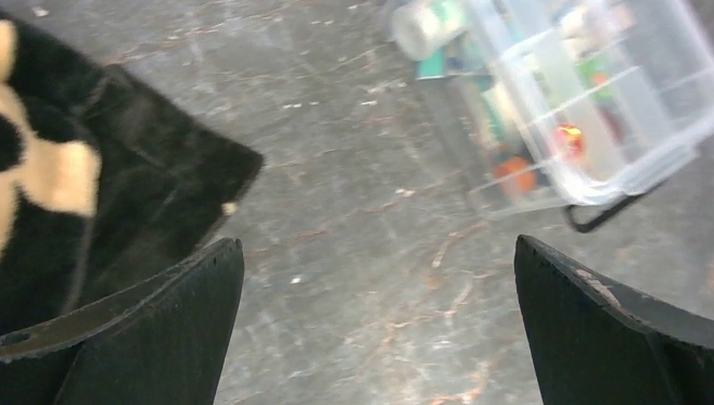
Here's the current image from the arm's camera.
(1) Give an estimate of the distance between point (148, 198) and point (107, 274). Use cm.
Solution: Roughly 5.4cm.
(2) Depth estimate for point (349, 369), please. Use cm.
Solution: Looks like 34.4cm.
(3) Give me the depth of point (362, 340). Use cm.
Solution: Around 35.0cm.
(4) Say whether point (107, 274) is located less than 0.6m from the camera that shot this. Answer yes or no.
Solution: Yes
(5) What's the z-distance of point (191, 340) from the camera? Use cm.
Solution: Its depth is about 11.1cm.
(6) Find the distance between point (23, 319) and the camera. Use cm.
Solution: That's 20.3cm.
